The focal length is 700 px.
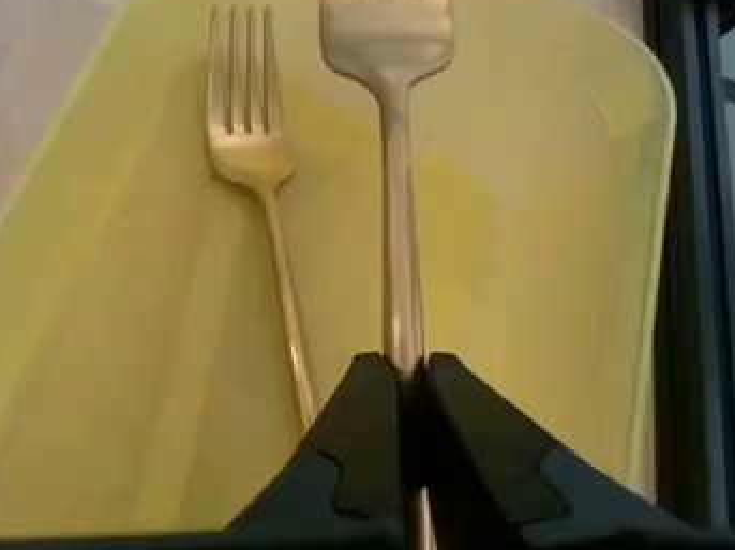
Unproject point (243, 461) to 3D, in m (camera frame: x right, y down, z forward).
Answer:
(-0.031, 0.047, 0.172)

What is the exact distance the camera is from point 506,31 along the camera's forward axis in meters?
0.188

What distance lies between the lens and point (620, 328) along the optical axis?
0.163 meters

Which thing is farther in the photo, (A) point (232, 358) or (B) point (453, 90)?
(B) point (453, 90)

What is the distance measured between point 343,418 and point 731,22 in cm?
31.8

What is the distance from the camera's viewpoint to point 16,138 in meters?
0.176

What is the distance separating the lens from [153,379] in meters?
0.169

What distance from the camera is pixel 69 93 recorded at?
18.6 cm

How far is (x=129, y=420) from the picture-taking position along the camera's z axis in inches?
6.45

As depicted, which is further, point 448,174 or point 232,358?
point 448,174

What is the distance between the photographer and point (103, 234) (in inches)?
6.95

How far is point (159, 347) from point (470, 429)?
0.113 meters

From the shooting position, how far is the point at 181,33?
0.206 meters

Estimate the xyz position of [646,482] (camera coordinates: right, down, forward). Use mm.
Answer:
(88, 66, 223)

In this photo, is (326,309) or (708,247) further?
(708,247)

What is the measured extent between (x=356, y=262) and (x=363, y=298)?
0.011 meters

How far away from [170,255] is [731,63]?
1960 mm
